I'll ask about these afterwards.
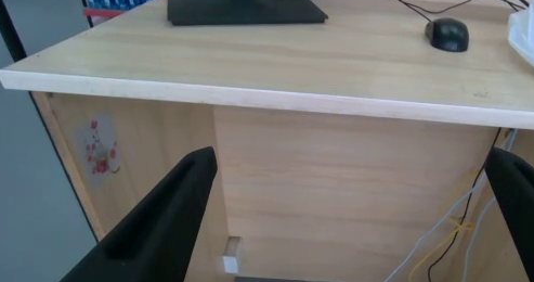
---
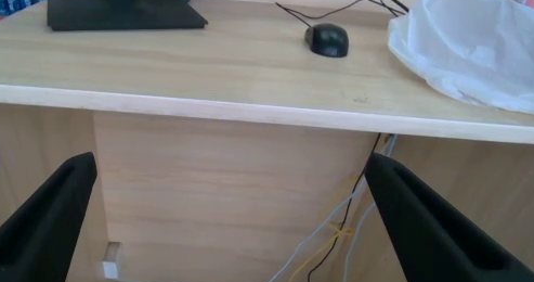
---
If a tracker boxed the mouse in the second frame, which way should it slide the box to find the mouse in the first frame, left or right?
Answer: right
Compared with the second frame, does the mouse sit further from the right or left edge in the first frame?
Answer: left
